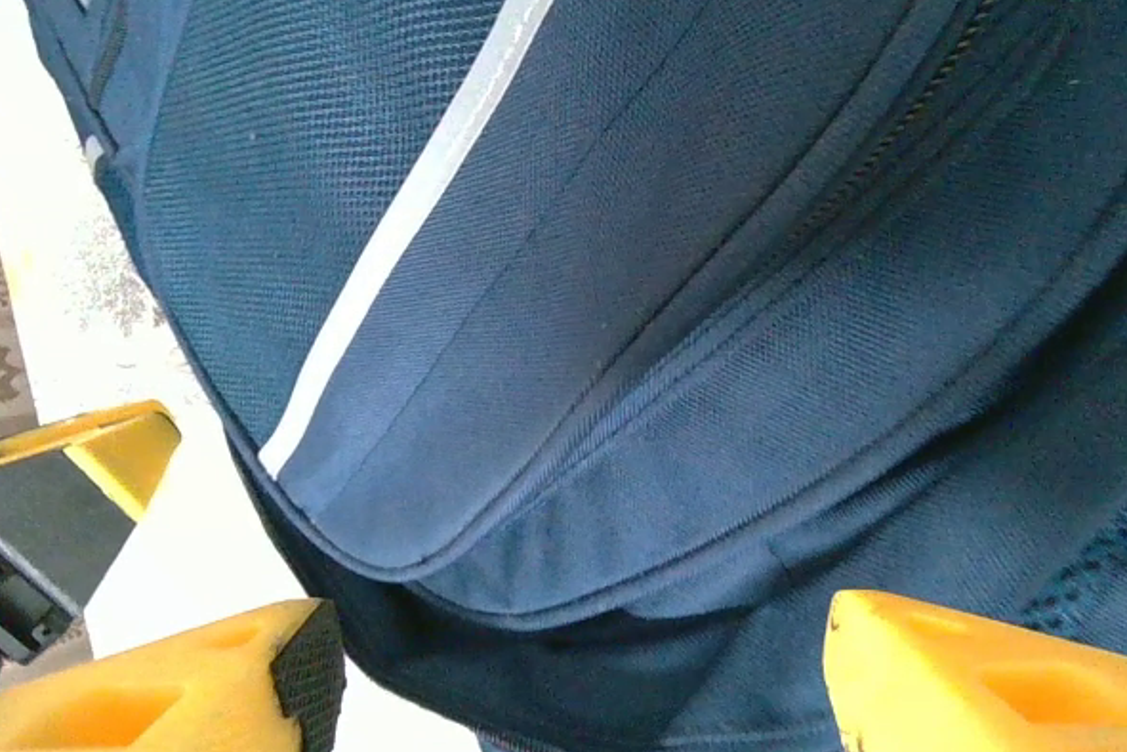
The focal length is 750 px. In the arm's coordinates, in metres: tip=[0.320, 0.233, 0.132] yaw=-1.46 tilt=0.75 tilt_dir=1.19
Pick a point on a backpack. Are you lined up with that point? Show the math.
Backpack: pixel (653, 268)
Going straight down, the gripper lands at: (748, 524)
Offset right in the picture: about -0.018 m
Offset up in the picture: about 0.044 m
Picture right, in the arm's axes = (cos(yaw), sin(yaw)) = (cos(-1.46), sin(-1.46)) = (0.111, -0.994)
Picture up, in the arm's axes = (-sin(yaw), cos(yaw)) = (0.994, 0.111)
Move = offset right * picture right + offset up * picture up = -0.018 * (0.111, -0.994) + 0.044 * (0.994, 0.111) = (0.042, 0.023) m
Target = tip + move = (0.320, 0.233) + (0.042, 0.023) = (0.362, 0.256) m
Length of the move = sqrt(0.042^2 + 0.023^2) = 0.048 m
Lined up (within 0.02 m)? 0.048 >= 0.02, so no
